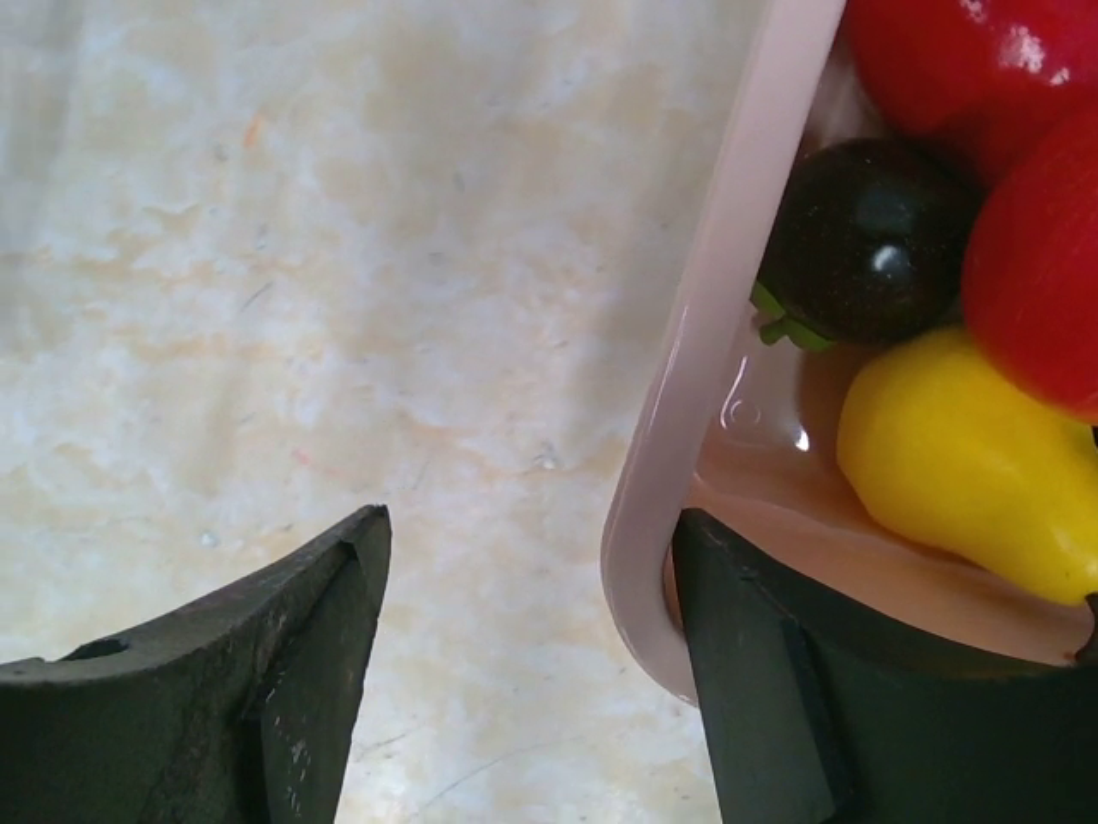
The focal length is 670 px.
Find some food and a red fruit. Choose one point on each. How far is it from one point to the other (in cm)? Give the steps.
Food: at (963, 464), depth: about 17.6 cm
Red fruit: at (973, 78), depth: about 17.1 cm
Difference in the image plane: about 10.0 cm
Depth difference = 17.6 - 17.1 = 0.5 cm
Straight-line distance = sqrt(difference in the image plane^2 + depth difference^2) = sqrt(10.0^2 + 0.5^2) = 10.0 cm
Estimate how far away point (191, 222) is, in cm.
29.1
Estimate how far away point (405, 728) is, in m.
0.327
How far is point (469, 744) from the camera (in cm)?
32.3
